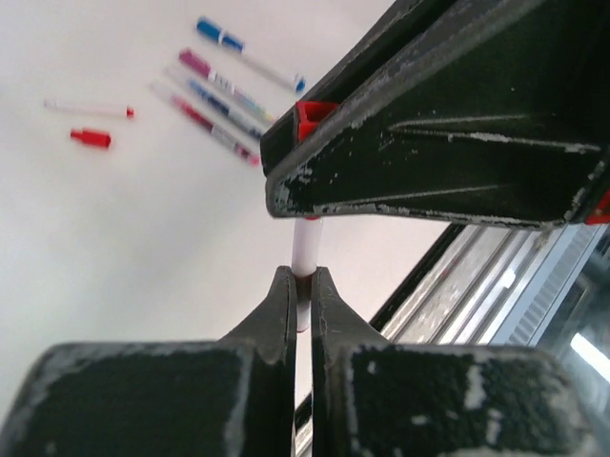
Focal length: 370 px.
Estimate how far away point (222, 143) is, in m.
0.389
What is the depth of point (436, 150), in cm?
9.1
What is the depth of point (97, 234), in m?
0.337
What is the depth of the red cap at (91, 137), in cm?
35.1
